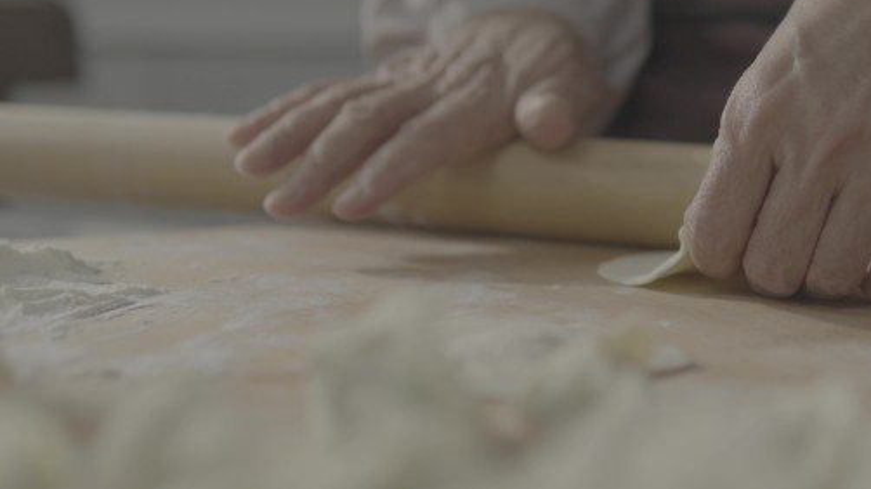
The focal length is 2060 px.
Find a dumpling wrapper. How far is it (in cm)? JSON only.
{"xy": [648, 266], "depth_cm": 72.5}
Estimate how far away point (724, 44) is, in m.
0.881
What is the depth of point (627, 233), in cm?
76.1
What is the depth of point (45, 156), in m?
0.833
